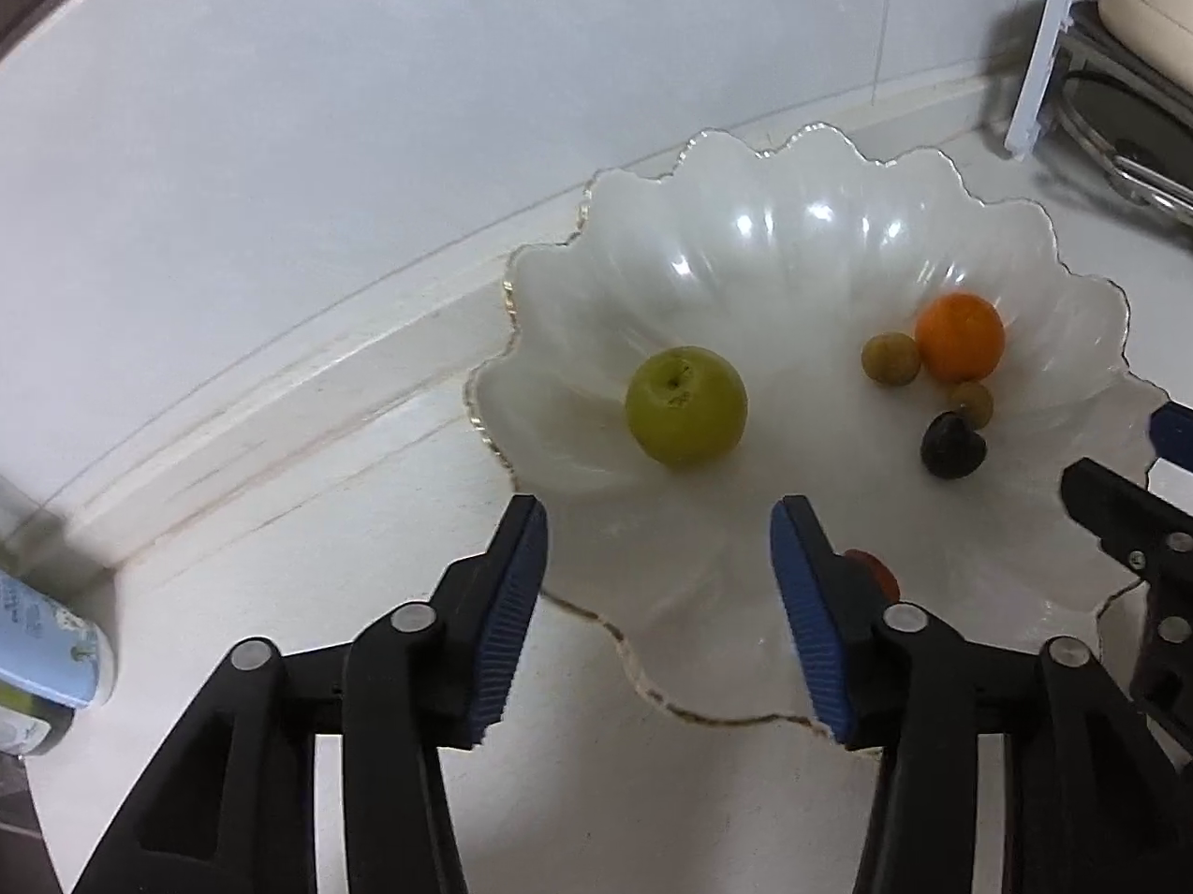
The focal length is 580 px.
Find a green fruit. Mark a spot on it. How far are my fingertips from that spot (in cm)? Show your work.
Where the fingertips would meet: pixel (656, 511), depth: about 13.1 cm
Green fruit: pixel (688, 400), depth: about 21.2 cm
Ahead = object depth - fingertip depth = 21.2 - 13.1 = 8.1 cm
Right of the fingertips: about 1.2 cm
Down from the fingertips: about -2.1 cm
Straight-line distance = sqrt(ahead^2 + right^2 + down^2) = sqrt(8.1^2 + 1.2^2 + (-2.1)^2) = 8.5 cm
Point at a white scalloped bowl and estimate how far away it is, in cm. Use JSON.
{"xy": [771, 261], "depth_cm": 29.6}
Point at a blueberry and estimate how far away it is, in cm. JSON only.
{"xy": [953, 447], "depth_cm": 21.5}
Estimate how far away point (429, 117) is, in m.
0.206
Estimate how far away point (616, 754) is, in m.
0.179
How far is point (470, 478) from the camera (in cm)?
25.2
